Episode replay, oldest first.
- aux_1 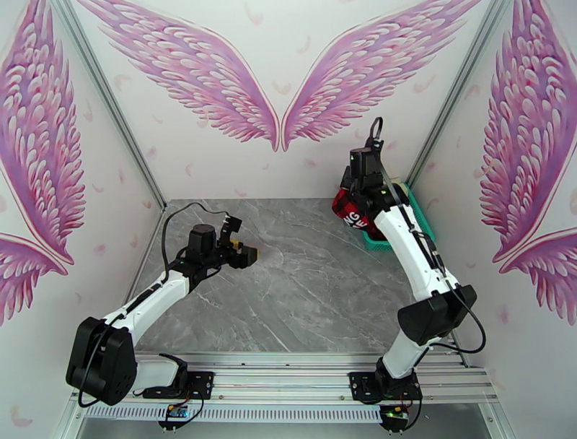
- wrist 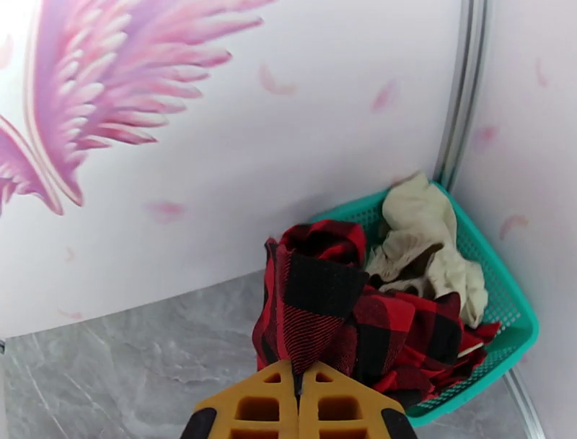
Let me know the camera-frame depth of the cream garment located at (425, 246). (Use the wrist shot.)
It's 400mm away.
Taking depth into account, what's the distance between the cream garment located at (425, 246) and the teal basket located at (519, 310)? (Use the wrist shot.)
Close to 193mm.
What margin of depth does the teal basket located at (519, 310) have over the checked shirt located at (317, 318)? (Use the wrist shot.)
Roughly 266mm.
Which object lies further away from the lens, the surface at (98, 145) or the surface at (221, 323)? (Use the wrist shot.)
The surface at (221, 323) is the more distant one.
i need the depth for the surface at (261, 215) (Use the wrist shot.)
Its depth is about 460mm.
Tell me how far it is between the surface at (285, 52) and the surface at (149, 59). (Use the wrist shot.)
About 147mm, straight-line.
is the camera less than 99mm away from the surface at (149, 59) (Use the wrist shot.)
Nope.
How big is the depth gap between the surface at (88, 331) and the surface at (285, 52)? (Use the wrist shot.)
Something like 191mm.
